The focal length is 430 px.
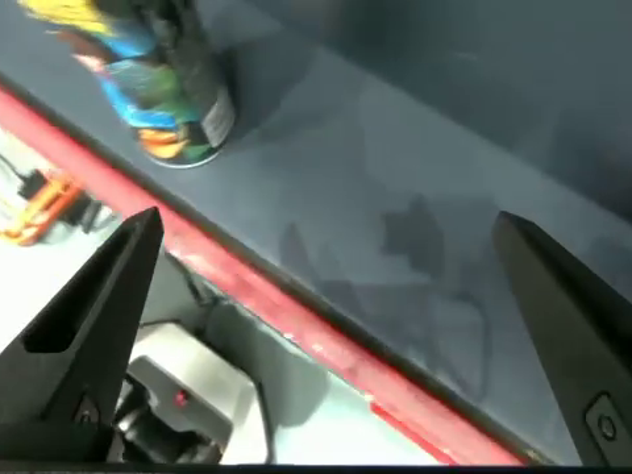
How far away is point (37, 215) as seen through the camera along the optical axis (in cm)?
117.3

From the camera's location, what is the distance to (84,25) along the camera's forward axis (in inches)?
6.19

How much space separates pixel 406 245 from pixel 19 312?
126.4 centimetres

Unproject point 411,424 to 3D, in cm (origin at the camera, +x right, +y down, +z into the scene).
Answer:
(5.4, 10.7, 24.8)

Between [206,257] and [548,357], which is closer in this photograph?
[548,357]

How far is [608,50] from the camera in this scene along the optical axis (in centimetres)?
30.0

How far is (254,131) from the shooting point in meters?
0.279

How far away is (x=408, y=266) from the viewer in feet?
0.851

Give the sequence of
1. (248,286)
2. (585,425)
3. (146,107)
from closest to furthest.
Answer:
(585,425), (146,107), (248,286)

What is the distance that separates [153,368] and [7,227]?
63.4 centimetres

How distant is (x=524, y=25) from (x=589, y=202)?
0.428ft

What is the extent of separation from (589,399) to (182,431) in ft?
3.377

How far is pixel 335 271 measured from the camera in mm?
257

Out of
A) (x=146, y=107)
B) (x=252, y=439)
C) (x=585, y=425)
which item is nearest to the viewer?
(x=585, y=425)

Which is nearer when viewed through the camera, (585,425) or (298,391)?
(585,425)

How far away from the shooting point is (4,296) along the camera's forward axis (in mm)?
1168

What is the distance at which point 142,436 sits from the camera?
0.958m

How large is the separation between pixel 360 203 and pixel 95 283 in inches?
7.60

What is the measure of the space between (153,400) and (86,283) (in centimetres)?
100.4

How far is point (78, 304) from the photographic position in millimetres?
89

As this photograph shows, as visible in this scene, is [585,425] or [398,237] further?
[398,237]

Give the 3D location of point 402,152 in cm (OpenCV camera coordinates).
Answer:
(5.4, -5.5, 27.8)

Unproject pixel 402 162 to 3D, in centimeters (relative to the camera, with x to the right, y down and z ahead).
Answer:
(5.4, -4.7, 27.6)
